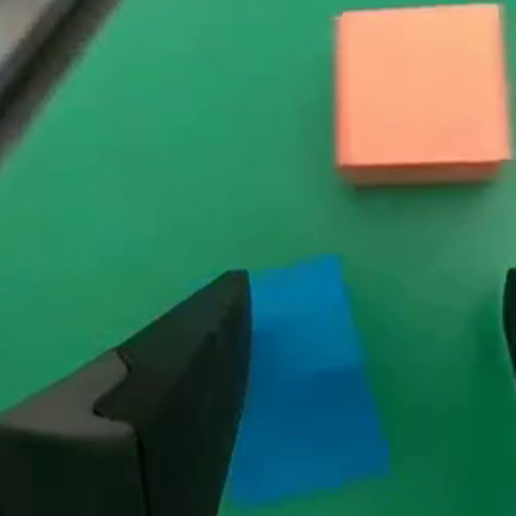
the salmon cube at (423, 90) real width: 3.2 cm
the salmon cube at (423, 90) depth value: 11.9 cm
the blue block at (310, 382) z distance from camera: 11.5 cm
